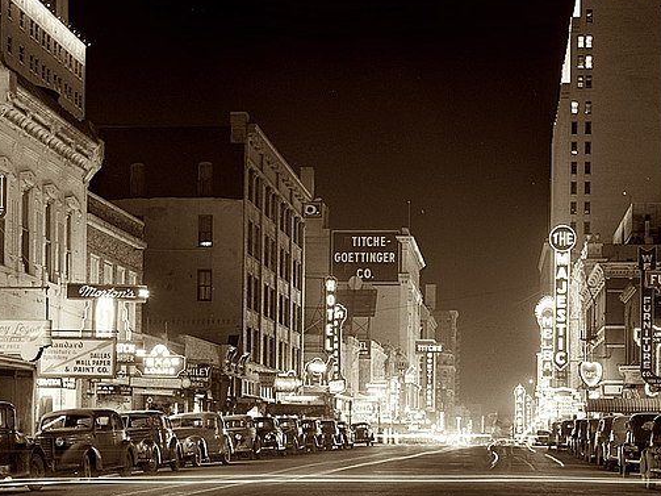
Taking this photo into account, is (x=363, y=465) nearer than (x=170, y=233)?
Yes

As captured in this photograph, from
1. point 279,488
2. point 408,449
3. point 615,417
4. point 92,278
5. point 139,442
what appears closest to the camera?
point 279,488

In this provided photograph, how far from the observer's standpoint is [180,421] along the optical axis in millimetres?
43497

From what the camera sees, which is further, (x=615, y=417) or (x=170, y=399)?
(x=170, y=399)

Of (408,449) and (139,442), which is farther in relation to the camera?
(408,449)

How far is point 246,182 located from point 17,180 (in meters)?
35.9

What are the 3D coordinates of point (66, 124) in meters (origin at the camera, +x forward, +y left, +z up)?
(47.55, 8.80, 4.12)

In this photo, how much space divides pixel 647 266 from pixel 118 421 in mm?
36036

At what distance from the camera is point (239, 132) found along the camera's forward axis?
262ft

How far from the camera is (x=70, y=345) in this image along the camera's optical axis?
137ft

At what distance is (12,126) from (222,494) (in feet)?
67.7

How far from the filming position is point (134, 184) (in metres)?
79.5

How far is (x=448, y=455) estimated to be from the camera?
60.1 meters

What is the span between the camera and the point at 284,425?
58036mm

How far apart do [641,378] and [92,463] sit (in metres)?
42.8

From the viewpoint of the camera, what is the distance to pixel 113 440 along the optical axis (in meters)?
34.2

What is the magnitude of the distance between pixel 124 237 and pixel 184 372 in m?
6.16

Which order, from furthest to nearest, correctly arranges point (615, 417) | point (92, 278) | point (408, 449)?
1. point (408, 449)
2. point (92, 278)
3. point (615, 417)

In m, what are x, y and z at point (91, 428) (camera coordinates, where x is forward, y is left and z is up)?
(33.91, 5.67, -4.26)

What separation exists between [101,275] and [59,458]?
23562 mm

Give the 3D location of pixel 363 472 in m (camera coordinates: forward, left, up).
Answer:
(36.67, -0.85, -5.78)

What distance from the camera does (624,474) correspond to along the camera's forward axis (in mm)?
37374

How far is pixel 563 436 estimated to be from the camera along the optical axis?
6836 centimetres
